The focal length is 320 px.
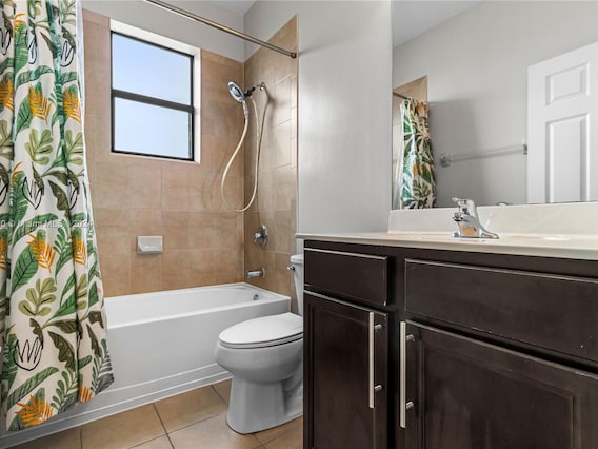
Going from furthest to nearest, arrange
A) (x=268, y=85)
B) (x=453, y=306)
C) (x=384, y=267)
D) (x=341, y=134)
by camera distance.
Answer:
(x=268, y=85) → (x=341, y=134) → (x=384, y=267) → (x=453, y=306)

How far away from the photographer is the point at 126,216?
220 centimetres

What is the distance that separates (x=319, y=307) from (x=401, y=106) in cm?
96

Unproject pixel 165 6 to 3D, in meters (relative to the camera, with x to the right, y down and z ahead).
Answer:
(-0.71, -1.16, 1.70)

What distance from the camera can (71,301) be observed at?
49.6 inches

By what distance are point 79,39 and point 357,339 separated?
1707 mm

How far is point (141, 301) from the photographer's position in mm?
2189

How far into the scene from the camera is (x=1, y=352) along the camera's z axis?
1.17 metres

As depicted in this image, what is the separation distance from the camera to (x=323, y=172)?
1.90 metres

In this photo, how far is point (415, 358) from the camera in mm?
811

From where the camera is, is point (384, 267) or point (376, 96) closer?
point (384, 267)

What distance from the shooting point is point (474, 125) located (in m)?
1.21

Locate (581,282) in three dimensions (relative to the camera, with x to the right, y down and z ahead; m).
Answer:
(0.49, 0.10, 0.56)

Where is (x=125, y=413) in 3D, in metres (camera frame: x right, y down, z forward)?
(-0.88, 0.97, 1.62)

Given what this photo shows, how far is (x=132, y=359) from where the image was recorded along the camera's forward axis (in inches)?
65.6

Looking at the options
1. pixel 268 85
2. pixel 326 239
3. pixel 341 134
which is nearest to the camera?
pixel 326 239

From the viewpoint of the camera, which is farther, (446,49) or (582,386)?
(446,49)

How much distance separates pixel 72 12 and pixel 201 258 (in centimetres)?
165

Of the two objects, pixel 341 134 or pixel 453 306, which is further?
pixel 341 134

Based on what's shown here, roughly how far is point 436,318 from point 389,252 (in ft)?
0.69

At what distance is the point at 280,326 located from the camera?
1.60 metres

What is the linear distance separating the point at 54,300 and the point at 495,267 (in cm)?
147

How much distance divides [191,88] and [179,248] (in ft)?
4.25
